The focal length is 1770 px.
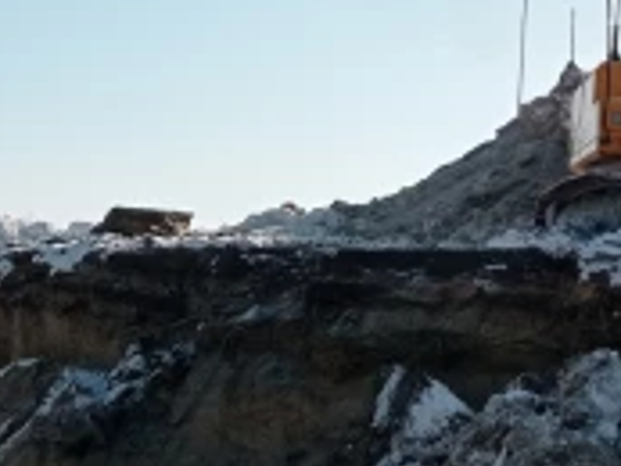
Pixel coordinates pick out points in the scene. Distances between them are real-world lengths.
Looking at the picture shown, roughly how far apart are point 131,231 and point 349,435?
617cm

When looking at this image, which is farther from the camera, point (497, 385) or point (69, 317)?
point (69, 317)

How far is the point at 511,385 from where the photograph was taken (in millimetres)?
9688

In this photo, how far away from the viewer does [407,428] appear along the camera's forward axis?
9727mm

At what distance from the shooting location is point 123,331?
12144 millimetres

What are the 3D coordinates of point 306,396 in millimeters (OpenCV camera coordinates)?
(-23, 968, 10435)

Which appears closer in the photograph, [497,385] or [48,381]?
[497,385]

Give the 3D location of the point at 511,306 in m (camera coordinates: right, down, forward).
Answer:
(1.13, 0.42, 9.96)

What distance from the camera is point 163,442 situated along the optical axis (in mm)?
10949

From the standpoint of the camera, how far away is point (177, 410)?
36.2 ft

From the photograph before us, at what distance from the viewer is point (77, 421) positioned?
36.3 ft

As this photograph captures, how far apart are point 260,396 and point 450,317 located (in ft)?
4.23

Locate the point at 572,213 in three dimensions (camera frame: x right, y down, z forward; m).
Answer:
(2.17, -0.16, 14.80)

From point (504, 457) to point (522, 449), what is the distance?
0.11 m

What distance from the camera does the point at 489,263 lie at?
10200 mm

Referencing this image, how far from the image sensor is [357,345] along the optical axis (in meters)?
10.4

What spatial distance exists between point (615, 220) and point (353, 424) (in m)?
4.23

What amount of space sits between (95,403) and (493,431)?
311 cm

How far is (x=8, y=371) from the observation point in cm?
1287

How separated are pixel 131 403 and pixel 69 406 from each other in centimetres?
40
